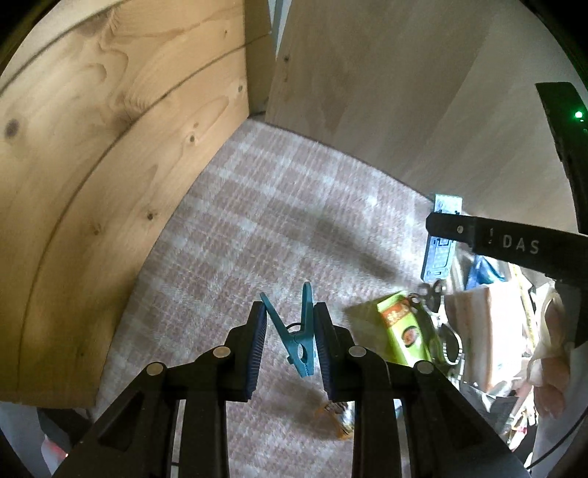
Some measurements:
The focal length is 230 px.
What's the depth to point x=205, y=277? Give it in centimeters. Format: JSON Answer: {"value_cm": 17}
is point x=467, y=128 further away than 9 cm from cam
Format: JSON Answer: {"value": true}
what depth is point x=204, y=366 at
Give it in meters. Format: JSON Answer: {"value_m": 0.07}
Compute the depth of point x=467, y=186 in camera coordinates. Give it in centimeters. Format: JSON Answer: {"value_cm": 19}
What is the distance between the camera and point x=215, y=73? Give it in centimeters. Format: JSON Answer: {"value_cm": 15}
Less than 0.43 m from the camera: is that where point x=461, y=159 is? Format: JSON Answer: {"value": true}
